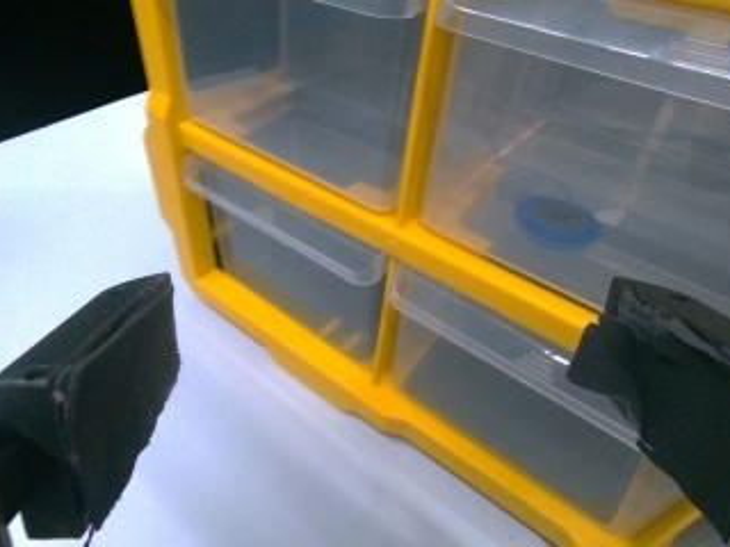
What is the true 3D distance from the spot at pixel x=226, y=192 to the spot at pixel x=715, y=263?

Straight line: 18.0cm.

The spot at pixel x=99, y=197 or the spot at pixel x=566, y=83, farther from camera?

The spot at pixel x=99, y=197.

How far into the scene is the spot at pixel x=226, y=192, counting from the camera?

The camera is 22.3cm from the spot at pixel x=226, y=192.

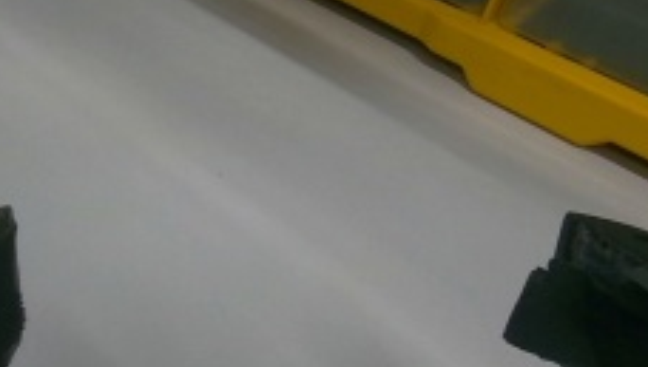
What is the true 3D distance from the spot at pixel x=601, y=7 to the spot at pixel x=351, y=152?

Straight line: 11.0cm.

The spot at pixel x=478, y=337 or the spot at pixel x=351, y=152, farther from camera?

The spot at pixel x=351, y=152.

How far into the scene is the spot at pixel x=353, y=140, counting from the camera?

The camera is 23.8cm from the spot at pixel x=353, y=140.

